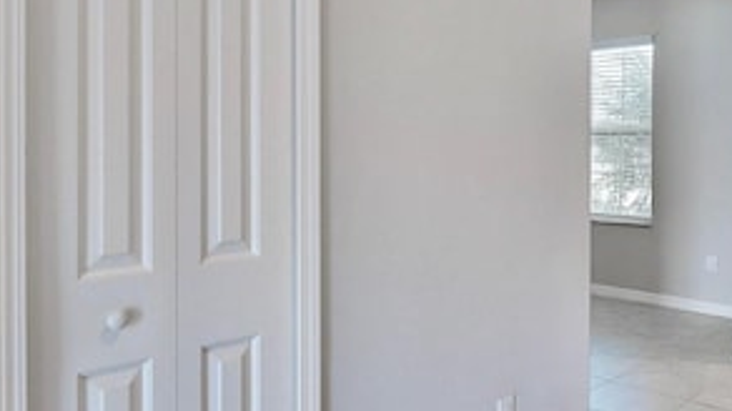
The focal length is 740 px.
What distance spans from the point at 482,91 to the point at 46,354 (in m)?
1.34

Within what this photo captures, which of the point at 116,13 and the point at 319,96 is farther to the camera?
the point at 319,96

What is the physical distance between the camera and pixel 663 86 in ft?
17.6

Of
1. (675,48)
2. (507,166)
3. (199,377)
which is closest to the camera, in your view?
(199,377)

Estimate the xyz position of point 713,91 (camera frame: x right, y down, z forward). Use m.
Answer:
(2.55, -0.83, 5.05)

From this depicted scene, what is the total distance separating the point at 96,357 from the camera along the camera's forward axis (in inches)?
61.4

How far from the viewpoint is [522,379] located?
2462mm

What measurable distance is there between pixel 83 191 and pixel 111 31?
0.32 metres

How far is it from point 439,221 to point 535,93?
1.99 feet

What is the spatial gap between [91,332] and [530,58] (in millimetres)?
1533

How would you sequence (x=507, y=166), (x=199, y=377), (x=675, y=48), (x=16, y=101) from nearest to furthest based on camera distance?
1. (x=16, y=101)
2. (x=199, y=377)
3. (x=507, y=166)
4. (x=675, y=48)

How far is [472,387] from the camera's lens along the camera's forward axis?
2.28 meters

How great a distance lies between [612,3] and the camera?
18.5 ft

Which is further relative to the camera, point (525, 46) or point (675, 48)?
point (675, 48)

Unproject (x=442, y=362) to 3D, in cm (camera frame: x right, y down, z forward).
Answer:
(24, 45, 219)

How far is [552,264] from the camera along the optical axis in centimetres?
254

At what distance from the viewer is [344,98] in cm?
189

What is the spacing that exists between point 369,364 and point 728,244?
4.04 metres

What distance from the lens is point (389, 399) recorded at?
2.06 meters

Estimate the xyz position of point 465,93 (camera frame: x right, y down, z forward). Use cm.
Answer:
(30, -34, 217)

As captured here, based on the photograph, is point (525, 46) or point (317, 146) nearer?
point (317, 146)

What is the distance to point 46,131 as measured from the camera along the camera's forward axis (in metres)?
1.46

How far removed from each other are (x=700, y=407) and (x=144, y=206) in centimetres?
290
